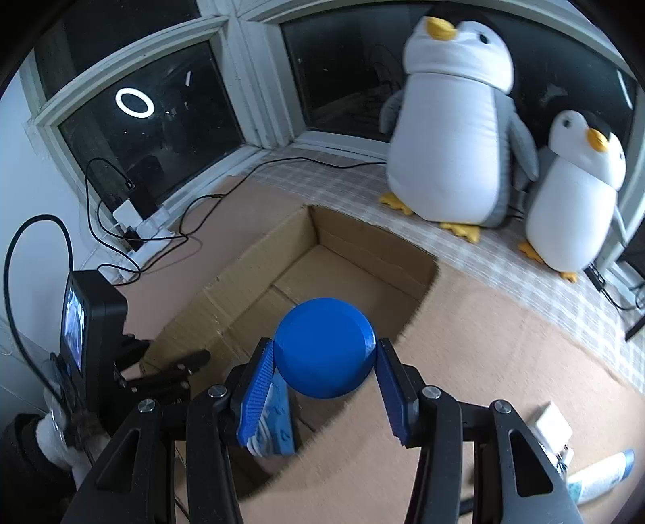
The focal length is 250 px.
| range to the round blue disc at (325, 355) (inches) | 4 |
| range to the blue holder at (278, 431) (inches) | 7 |
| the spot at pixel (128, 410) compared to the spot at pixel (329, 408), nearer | spot at pixel (128, 410) |
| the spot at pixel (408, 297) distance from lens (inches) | 10 |
